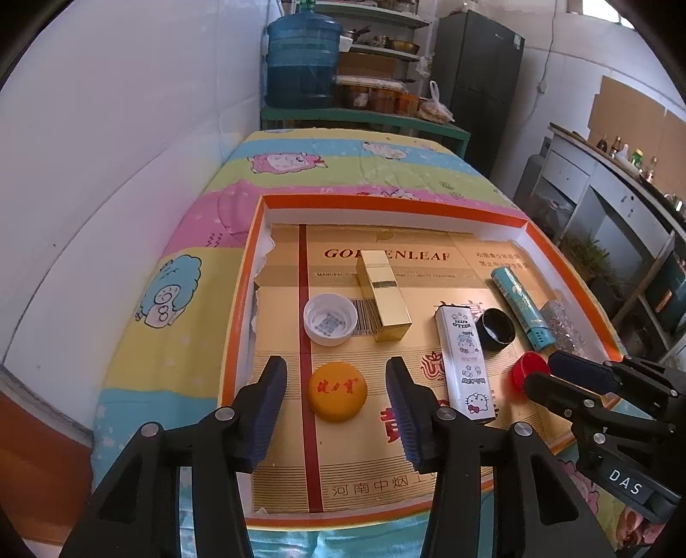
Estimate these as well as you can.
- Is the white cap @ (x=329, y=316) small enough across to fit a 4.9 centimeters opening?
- yes
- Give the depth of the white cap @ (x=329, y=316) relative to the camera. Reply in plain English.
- It's about 15.3 centimeters away.
